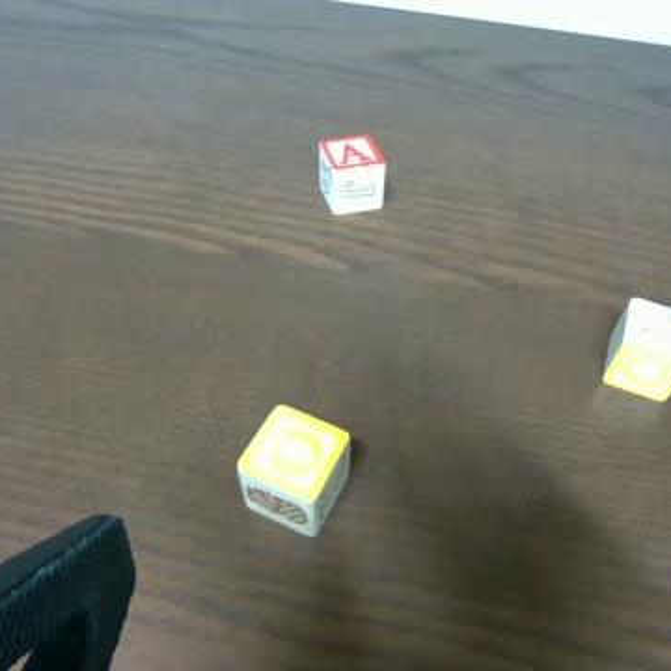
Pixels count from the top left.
To be in line with the yellow block @ <293, 453>, the fingertips should slide 3.7cm left.
The camera's distance to the yellow block @ <293, 453> comes out to 20.7cm.
